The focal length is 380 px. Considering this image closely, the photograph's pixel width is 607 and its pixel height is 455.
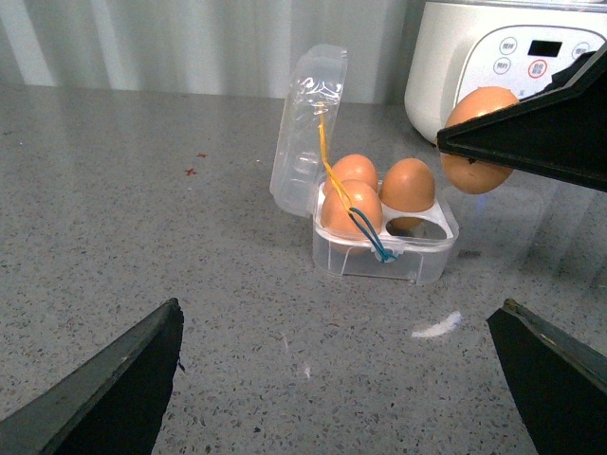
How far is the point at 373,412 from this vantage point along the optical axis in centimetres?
18.0

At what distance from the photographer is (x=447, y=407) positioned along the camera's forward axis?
0.184m

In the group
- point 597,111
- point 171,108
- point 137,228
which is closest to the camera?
point 597,111

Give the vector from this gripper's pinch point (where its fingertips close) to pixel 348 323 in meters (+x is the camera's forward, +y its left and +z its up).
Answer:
(0.126, -0.019, -0.033)

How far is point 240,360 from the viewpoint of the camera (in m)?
0.201

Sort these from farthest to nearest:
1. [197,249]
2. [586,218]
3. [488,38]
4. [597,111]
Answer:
[488,38], [586,218], [197,249], [597,111]

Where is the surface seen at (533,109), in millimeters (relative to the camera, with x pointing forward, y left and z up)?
(165, -101, 54)

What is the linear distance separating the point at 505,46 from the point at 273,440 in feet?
1.380

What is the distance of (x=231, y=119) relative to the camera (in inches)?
22.28

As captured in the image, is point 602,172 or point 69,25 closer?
point 602,172

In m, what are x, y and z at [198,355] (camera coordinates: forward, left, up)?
(0.203, 0.056, -0.066)

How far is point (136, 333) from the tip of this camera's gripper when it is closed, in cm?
4.9

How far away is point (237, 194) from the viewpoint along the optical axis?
35.9cm

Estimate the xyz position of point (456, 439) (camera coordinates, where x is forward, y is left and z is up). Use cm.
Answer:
(17.1, -7.0, -9.4)

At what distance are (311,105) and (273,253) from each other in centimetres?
11.8

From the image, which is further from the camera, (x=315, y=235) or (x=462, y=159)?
(x=315, y=235)

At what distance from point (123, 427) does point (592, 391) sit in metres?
0.090

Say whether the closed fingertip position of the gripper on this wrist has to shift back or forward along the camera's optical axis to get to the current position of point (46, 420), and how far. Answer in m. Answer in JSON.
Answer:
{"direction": "back", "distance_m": 0.041}

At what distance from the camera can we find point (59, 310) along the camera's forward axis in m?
0.225

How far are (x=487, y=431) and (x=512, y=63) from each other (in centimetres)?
37.2

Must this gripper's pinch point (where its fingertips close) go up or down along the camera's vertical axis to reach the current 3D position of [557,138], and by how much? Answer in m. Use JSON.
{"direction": "up", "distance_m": 0.063}

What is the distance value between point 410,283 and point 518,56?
0.962ft

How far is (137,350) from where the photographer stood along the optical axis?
7.7cm

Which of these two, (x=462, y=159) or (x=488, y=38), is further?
(x=488, y=38)

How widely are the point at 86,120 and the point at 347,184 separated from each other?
453 mm

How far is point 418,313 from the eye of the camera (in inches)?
9.38

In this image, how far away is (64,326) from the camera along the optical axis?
0.707ft
